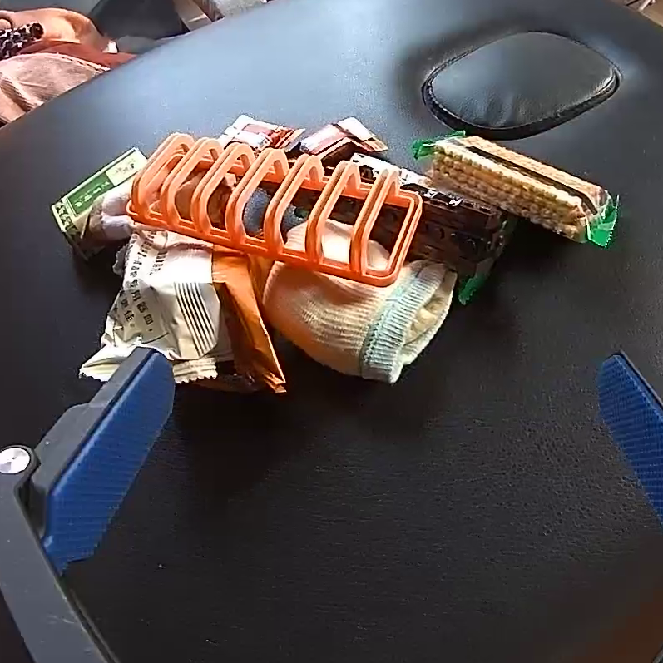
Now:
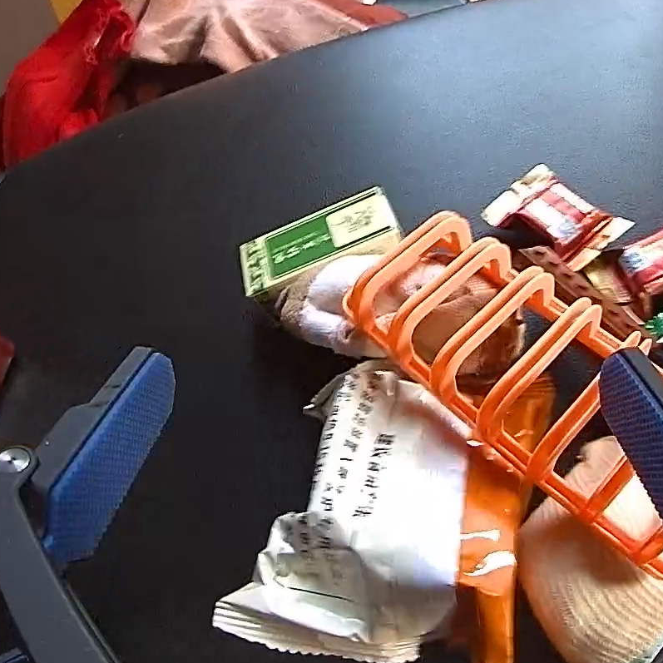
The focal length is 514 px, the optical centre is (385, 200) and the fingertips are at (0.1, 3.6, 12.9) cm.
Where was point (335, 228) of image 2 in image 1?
[112, 176]
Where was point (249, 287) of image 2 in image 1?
[62, 226]
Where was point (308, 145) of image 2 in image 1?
[83, 148]
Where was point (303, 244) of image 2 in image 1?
[93, 191]
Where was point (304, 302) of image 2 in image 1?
[101, 214]
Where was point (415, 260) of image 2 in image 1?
[161, 158]
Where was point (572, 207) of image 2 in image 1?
[265, 129]
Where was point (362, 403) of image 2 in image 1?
[141, 248]
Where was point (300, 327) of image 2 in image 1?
[103, 230]
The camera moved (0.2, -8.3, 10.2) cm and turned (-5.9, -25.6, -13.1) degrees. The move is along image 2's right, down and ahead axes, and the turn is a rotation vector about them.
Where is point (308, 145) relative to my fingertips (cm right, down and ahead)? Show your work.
Match in image 1: (83, 148)
Lens distortion: too large to triangulate
Depth ≈ 32.2 cm
Right of the camera = (x - centre x) · depth / focal length = (308 - 385) · 32.2 / 514 = -4.8 cm
Down from the camera = (y - centre y) · depth / focal length = (145 - 200) · 32.2 / 514 = -3.4 cm
Offset = (right, down, depth) - fingertips = (-4.8, -3.4, 32.2) - (0.1, 3.6, 12.9) = (-4.9, -7.0, 19.3) cm
Between the fingers? no
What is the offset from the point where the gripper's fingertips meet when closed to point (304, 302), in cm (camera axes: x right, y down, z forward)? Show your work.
Match in image 1: (101, 214)
Lens distortion: noticeable, but triangulation still works here
Corrected for the turn = (101, 214) rotated by (5.9, 25.6, 13.1) degrees = (362, 129)
Disparity in y = 129 - 302 = -173 px
Pixels from centre = 129 - 200 = -71 px
Depth = (focal length · move down - pixels from centre · move ahead) / disparity = (514 · (-8.3) - (-71) · 10.2) / (-173) = (-4266.2 - (-724.2)) / (-173) = -3542 / (-173) = 20.5 cm
Right of the camera = (x - centre x) · depth / focal length = (304 - 385) · 20.5 / 514 = -3.2 cm
Down from the camera = (y - centre y) · depth / focal length = (302 - 200) · 20.5 / 514 = 4.1 cm
Offset = (right, down, depth) - fingertips = (-3.2, 4.1, 20.5) - (0.1, 3.6, 12.9) = (-3.3, 0.5, 7.6) cm
Between the fingers? no
